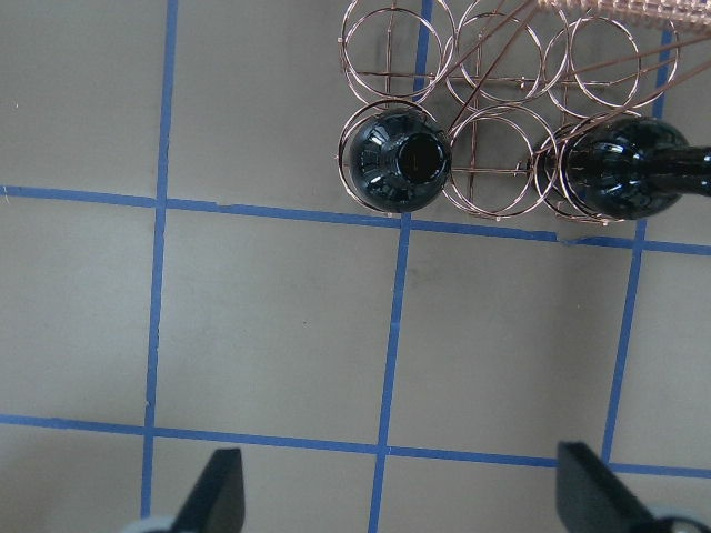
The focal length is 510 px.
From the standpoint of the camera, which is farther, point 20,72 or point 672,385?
point 672,385

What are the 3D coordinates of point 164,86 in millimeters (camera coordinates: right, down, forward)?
(-191, -172, 497)

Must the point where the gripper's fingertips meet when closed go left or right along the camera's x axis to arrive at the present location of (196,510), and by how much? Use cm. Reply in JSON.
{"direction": "left", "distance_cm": 4.7}

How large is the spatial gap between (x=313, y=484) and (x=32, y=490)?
0.30 m

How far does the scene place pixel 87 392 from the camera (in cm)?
53.1

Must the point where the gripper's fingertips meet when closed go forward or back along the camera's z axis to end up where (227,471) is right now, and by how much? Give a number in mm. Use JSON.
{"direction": "back", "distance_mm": 31}

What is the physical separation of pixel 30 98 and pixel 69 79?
0.04m

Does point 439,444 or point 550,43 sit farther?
point 439,444

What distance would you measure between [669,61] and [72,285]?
62.4cm

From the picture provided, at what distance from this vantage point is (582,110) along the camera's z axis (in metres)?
0.50

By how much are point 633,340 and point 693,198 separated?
0.509 feet

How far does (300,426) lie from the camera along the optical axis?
537 millimetres

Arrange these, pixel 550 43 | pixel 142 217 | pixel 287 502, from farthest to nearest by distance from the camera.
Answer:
pixel 287 502 → pixel 142 217 → pixel 550 43

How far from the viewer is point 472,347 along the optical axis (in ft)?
1.74

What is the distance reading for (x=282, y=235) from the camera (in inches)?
20.25

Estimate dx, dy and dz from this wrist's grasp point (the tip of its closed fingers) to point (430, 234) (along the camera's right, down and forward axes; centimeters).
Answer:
(5.8, -8.8, 35.6)

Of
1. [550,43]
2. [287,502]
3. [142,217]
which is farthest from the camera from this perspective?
[287,502]

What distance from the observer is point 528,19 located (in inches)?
16.91

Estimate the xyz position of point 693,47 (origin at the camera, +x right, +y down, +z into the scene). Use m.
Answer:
(0.324, -0.211, 0.498)

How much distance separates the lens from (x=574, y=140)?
39.6cm

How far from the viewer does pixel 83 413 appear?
1.752 ft

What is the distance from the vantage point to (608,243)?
0.52m

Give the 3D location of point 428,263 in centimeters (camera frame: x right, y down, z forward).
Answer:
(6.7, 0.1, 51.9)

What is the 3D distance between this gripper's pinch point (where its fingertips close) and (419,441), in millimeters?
404

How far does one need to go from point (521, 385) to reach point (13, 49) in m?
0.60

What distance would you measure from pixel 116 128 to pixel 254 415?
0.32 m

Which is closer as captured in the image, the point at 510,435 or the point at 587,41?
the point at 587,41
